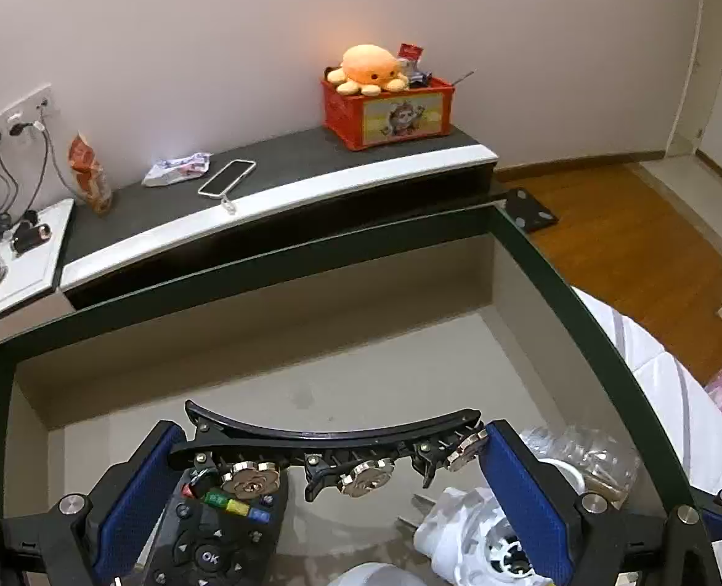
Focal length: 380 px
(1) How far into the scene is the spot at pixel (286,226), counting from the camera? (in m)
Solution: around 0.850 meters
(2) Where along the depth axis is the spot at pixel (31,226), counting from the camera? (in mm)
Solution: around 723 millimeters
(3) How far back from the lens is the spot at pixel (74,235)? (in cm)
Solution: around 78.0 centimeters
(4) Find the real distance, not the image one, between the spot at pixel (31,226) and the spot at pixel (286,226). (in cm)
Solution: around 71.9 centimeters
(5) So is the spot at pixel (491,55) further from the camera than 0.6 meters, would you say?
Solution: yes
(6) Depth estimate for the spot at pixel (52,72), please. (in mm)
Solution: around 594 millimeters
